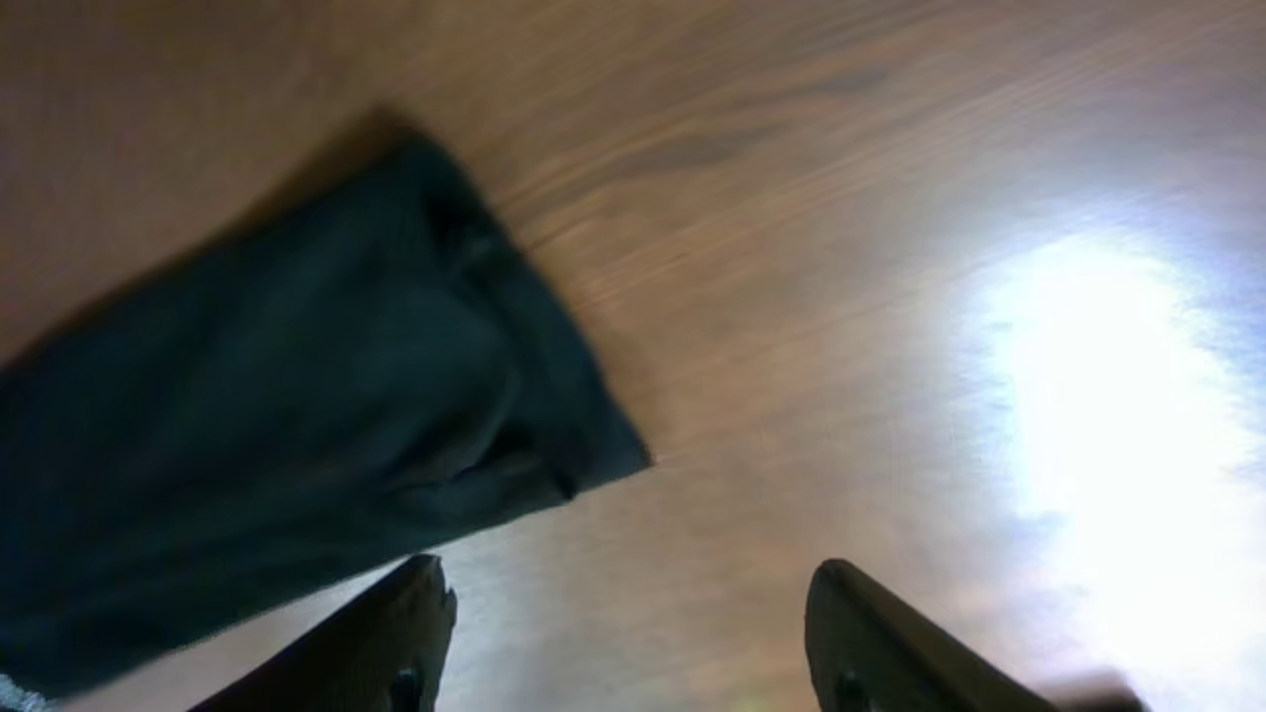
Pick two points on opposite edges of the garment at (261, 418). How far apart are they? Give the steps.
True size ≈ 16.9 cm
Edges: (193, 259), (331, 581)
Size in the image = √((331 - 193)² + (581 - 259)²) = 350 px
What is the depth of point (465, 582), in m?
0.32
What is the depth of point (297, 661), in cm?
6.2
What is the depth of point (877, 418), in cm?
25.6
